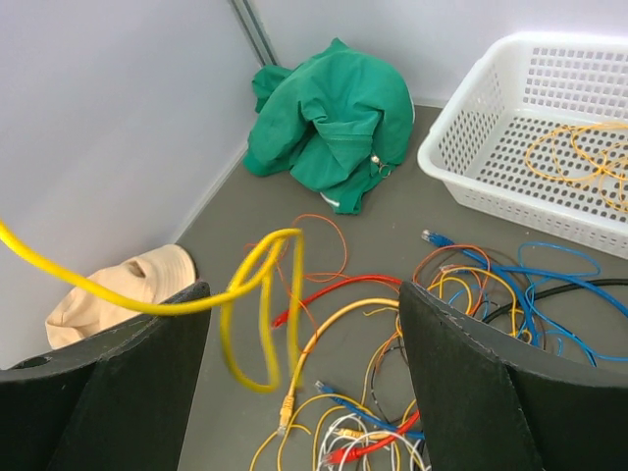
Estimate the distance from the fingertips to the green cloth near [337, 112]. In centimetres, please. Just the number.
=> 43.9
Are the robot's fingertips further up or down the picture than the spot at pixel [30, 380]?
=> up
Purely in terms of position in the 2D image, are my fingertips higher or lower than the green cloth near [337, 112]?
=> lower
